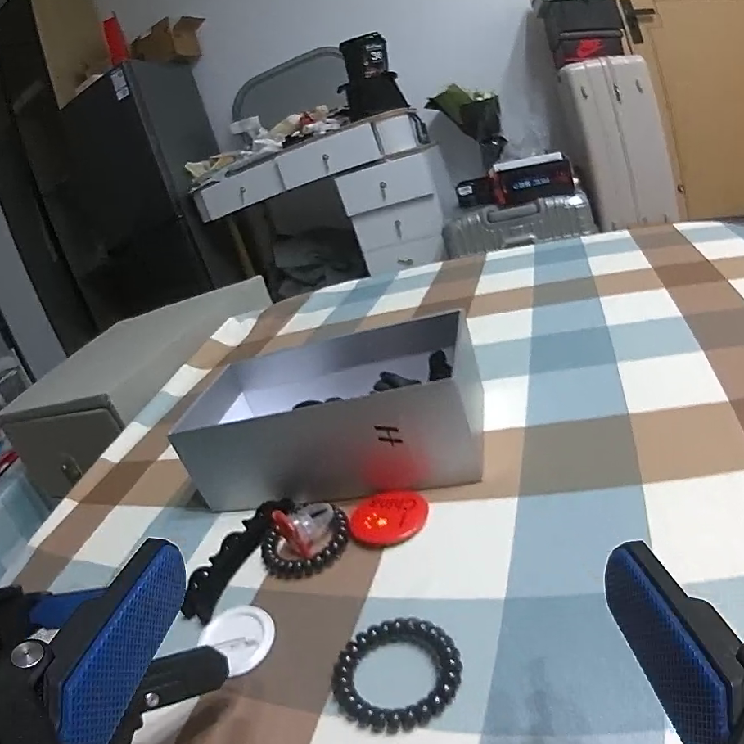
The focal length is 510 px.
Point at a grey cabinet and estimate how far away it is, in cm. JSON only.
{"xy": [91, 420], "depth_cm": 53.0}
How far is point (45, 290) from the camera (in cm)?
232.9
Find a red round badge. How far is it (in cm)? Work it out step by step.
Location: (389, 516)
Edge pixels: (348, 527), (429, 511)
Size in the image = √((429 - 348)² + (527 - 511)²) = 83 px
Actual size ≈ 4.3 cm
Distance from the camera = focal length × actual size / size in the image = 510 × 4.3 / 83 = 26.4 cm
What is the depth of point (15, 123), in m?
1.786
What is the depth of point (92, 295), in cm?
226.9
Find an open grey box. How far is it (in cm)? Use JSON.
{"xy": [335, 437], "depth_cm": 26.6}
